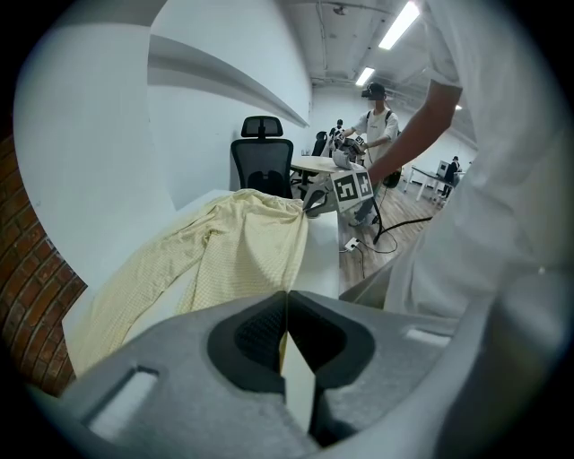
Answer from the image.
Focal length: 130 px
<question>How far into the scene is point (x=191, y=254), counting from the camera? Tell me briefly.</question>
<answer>Point (x=191, y=254) sits 11.1 inches from the camera.</answer>
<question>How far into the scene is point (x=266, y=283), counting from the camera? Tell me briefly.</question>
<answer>Point (x=266, y=283) sits 9.4 inches from the camera.</answer>
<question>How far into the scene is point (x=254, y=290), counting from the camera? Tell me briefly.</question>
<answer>Point (x=254, y=290) sits 9.1 inches from the camera.</answer>
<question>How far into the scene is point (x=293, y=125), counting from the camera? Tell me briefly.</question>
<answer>Point (x=293, y=125) sits 103.6 inches from the camera.</answer>
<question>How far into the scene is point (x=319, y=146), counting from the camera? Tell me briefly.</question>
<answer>Point (x=319, y=146) sits 84.8 inches from the camera.</answer>
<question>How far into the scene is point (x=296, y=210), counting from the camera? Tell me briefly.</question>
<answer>Point (x=296, y=210) sits 18.6 inches from the camera.</answer>
